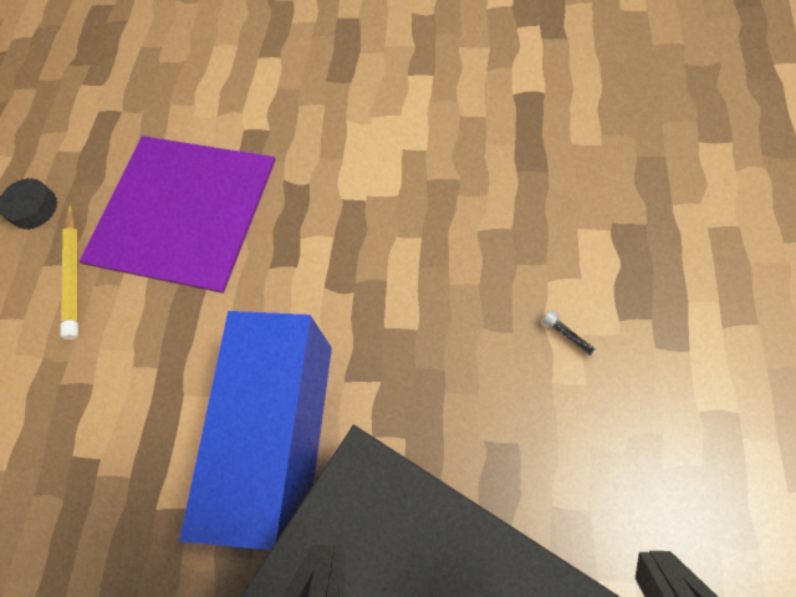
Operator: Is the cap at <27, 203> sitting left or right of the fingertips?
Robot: Left
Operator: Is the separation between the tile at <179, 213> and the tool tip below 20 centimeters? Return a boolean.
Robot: False
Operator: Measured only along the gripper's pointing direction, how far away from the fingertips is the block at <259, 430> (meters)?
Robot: Around 0.142 meters
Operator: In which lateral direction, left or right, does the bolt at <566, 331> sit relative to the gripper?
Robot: Right
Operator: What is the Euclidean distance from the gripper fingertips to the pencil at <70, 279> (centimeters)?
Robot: Around 34.1 centimeters
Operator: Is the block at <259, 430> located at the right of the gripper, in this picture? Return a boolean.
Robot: False
